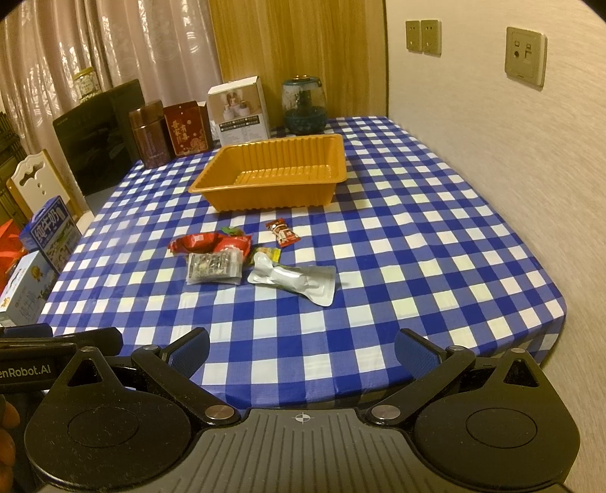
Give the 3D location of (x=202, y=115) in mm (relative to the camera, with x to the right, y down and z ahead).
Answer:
(-274, -402, 670)

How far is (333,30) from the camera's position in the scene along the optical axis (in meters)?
0.614

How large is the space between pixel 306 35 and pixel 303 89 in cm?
19.9

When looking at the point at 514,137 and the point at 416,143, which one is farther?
the point at 416,143

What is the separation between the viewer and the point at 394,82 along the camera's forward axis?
0.701 metres

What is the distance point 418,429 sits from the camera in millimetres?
49

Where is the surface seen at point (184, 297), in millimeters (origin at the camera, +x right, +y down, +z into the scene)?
(-162, 48, 364)

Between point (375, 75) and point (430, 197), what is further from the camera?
point (375, 75)

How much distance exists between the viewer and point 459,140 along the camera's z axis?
48.8 centimetres

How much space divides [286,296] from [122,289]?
27.0cm

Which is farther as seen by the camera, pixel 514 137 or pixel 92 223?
pixel 92 223

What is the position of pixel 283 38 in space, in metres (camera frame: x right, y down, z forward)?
(-0.054, -0.635, 0.619)

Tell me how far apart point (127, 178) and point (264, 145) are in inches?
17.96

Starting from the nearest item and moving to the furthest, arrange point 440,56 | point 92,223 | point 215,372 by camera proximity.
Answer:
point 215,372, point 440,56, point 92,223

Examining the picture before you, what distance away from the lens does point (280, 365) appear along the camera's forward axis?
11.03 inches

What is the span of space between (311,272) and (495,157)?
38.6cm

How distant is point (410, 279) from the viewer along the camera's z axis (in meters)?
0.340

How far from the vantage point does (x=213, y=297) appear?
1.173 feet

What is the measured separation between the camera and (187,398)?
0.061m

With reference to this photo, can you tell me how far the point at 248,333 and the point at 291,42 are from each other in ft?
2.550

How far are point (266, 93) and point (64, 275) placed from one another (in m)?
0.722

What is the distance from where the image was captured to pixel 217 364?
0.936 ft

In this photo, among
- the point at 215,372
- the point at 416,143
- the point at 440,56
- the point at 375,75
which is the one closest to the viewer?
the point at 215,372
